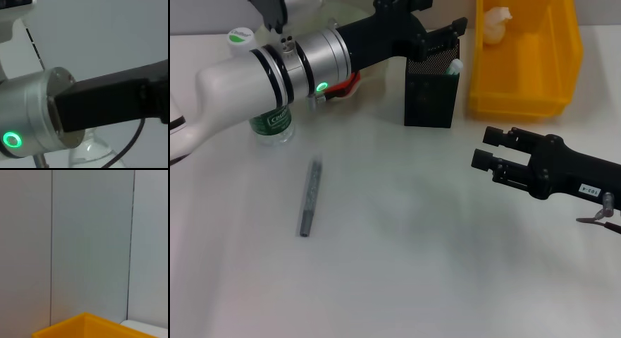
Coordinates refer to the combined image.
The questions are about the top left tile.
Which one's nearer, pixel x=58, y=22 or pixel x=144, y=40?
A) pixel x=58, y=22
B) pixel x=144, y=40
-> B) pixel x=144, y=40
Depth estimate for pixel x=40, y=62, please.
A) 89.1 inches
B) 38.1 inches
C) 58.3 inches
D) 136.4 inches
-> B) 38.1 inches
How far is pixel x=144, y=40 away from pixel x=58, y=22?
A) 8.0 inches
B) 12.9 inches
-> A) 8.0 inches
Please report the distance between the lens and pixel x=78, y=63.
A) 34.2 inches
B) 23.6 inches
-> A) 34.2 inches
Who's farther from the camera here, pixel x=108, y=33 or pixel x=43, y=65?
A) pixel x=43, y=65
B) pixel x=108, y=33
-> A) pixel x=43, y=65
Estimate the camera's range to pixel x=54, y=164.
A) 70.2 inches
B) 37.7 inches
-> B) 37.7 inches
